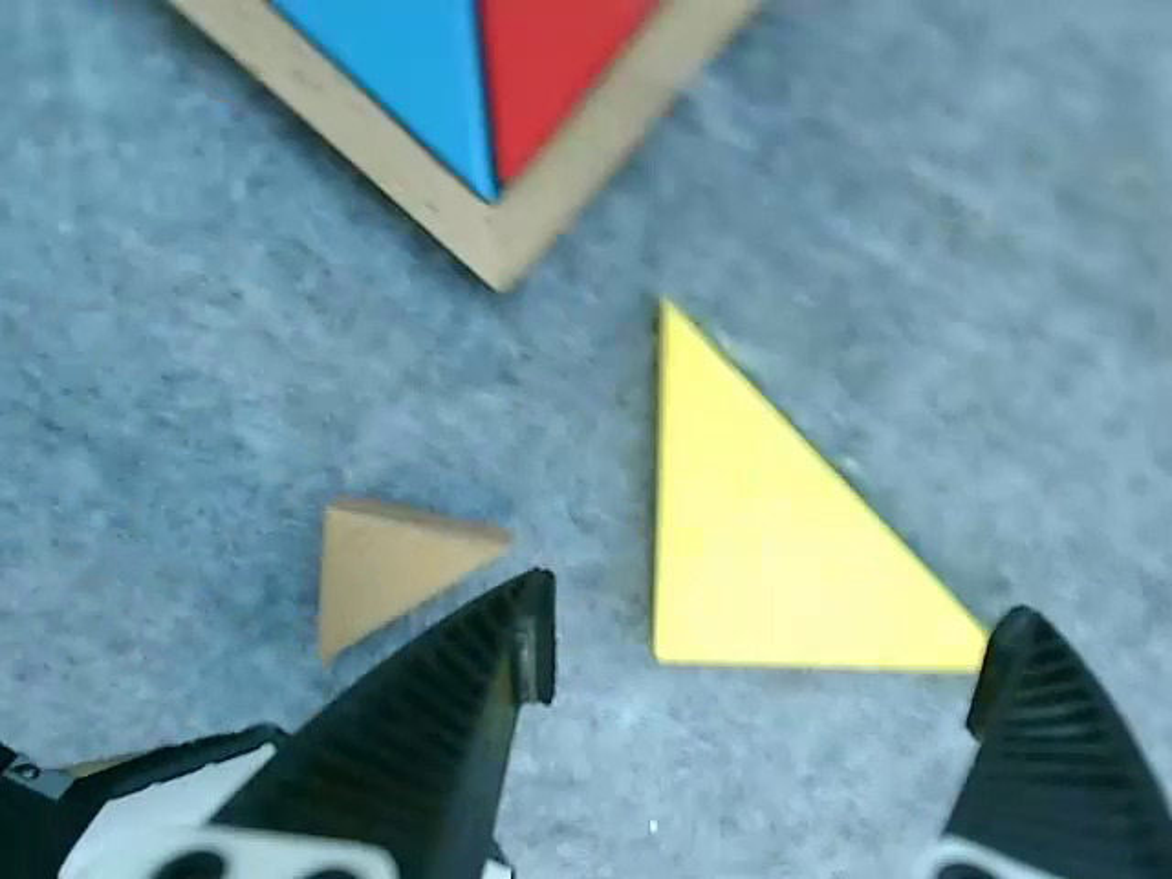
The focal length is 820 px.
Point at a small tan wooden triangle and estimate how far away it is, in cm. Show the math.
Position in the image: (392, 557)
Opposite edges: (357, 500), (420, 604)
Apparent size = sqrt((420 - 357)**2 + (604 - 500)**2) = 122 px
True size ~ 2.2 cm
Distance = focal length * true size / apparent size = 820 * 2.2 / 122 = 14.8 cm
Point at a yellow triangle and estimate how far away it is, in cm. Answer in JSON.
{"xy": [779, 568], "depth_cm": 15.4}
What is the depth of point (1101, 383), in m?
0.140
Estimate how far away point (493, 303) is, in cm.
14.0
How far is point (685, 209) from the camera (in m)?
0.132
